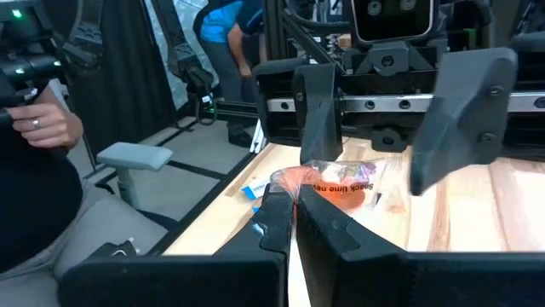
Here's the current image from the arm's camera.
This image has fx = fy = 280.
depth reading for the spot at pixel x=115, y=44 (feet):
7.5
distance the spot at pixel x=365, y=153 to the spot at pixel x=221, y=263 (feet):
1.6
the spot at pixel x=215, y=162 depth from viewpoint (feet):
7.0
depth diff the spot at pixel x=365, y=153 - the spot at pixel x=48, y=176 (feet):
-0.3
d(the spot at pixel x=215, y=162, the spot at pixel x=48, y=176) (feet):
5.1
